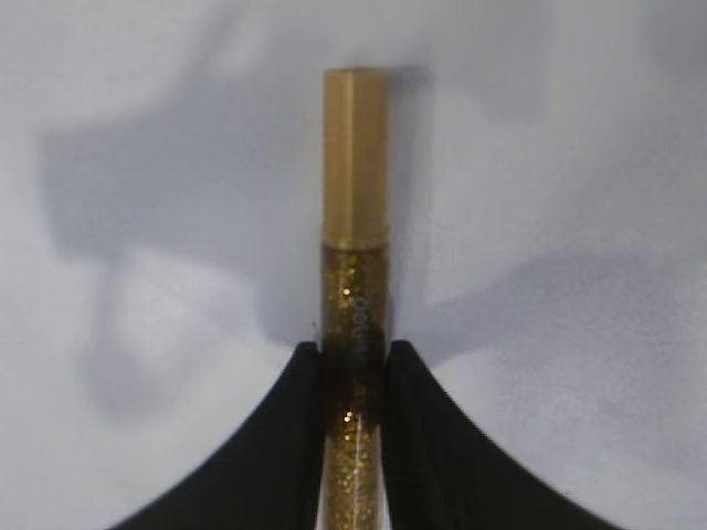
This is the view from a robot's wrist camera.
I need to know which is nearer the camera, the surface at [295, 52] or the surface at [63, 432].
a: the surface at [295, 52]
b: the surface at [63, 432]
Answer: a: the surface at [295, 52]
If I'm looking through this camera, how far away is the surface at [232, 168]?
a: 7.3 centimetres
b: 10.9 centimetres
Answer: b: 10.9 centimetres
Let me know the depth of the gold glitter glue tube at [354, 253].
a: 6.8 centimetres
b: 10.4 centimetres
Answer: b: 10.4 centimetres
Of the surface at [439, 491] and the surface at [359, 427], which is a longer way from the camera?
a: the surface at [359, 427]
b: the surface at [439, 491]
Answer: a: the surface at [359, 427]
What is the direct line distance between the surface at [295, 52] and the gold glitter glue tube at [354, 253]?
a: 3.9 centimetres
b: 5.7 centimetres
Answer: a: 3.9 centimetres
